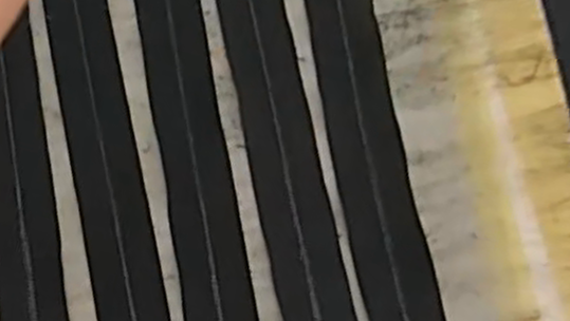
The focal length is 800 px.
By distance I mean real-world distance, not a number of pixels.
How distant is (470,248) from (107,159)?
0.164 m

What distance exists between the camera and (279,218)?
362mm

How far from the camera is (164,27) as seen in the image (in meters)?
0.386

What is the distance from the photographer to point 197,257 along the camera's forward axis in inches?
13.74

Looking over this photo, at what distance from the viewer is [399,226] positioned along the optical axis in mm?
366

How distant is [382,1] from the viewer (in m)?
0.408

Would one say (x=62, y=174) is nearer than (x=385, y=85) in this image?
Yes

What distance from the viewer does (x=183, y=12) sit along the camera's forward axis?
1.280 feet

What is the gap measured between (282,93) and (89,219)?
108 mm

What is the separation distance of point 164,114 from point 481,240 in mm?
151

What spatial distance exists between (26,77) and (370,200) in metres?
0.168

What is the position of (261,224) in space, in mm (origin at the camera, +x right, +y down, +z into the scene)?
(-11, 28, 360)

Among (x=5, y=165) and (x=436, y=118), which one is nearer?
(x=5, y=165)

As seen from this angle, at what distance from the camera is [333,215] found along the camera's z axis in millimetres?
364

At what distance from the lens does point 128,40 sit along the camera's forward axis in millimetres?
381

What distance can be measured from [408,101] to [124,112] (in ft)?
0.429

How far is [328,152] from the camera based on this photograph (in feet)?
1.233

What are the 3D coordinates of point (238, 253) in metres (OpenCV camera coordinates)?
(-0.020, 0.041, 0.353)

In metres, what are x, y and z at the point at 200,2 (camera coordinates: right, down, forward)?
(-0.041, -0.076, 0.393)

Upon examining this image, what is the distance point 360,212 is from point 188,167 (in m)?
0.078
